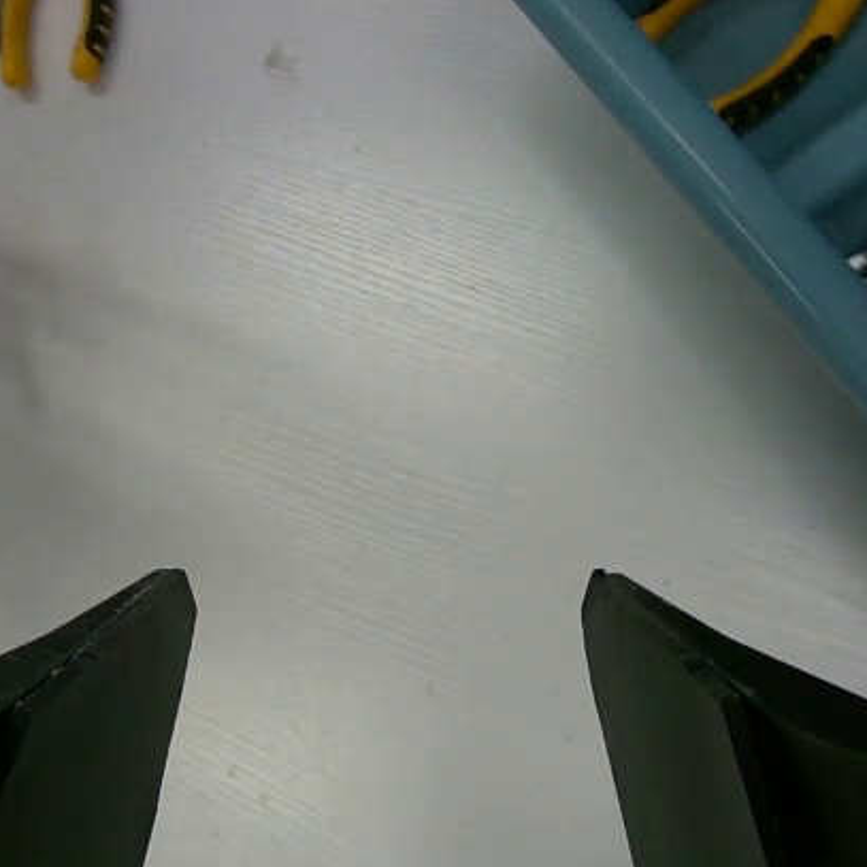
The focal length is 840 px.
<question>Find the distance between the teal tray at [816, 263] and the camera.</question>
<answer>The camera is 21.7 centimeters from the teal tray at [816, 263].</answer>
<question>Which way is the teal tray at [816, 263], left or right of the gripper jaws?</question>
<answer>It's right for the teal tray at [816, 263].</answer>
